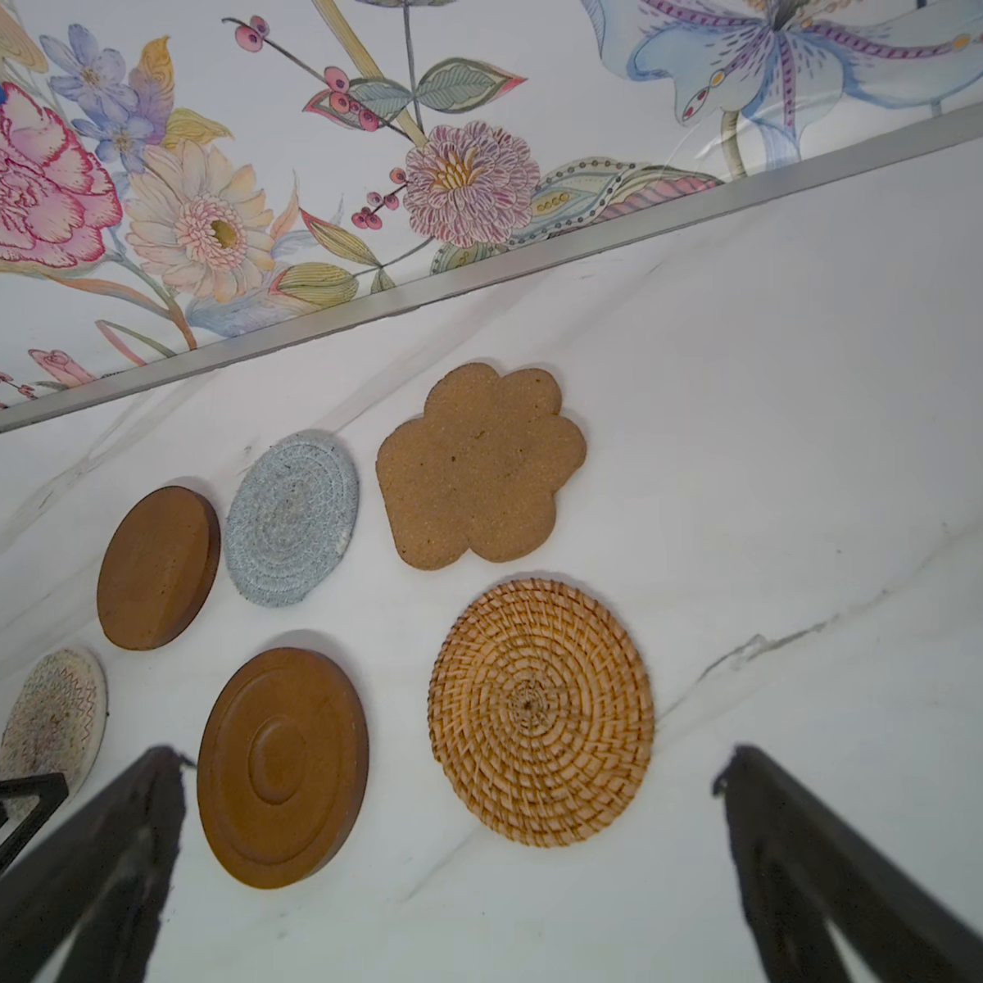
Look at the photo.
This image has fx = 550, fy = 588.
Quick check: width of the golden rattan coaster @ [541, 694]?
10.5 centimeters.
